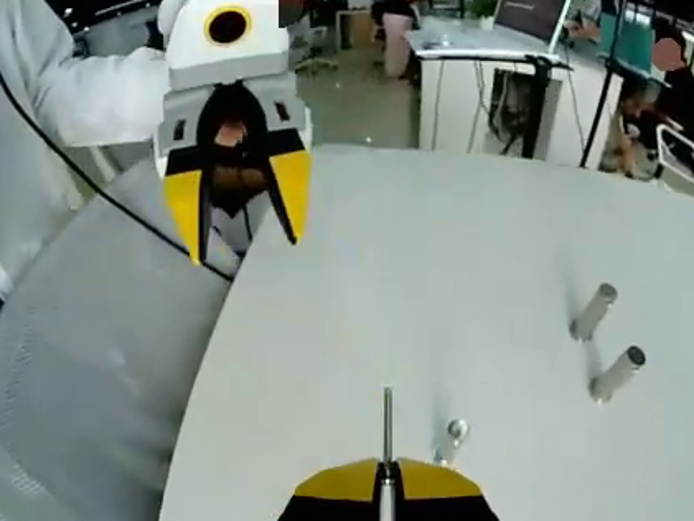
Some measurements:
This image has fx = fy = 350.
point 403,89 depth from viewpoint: 311 cm.
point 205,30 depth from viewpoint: 16 cm.
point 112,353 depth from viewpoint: 26 cm.
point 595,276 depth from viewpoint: 33 cm.
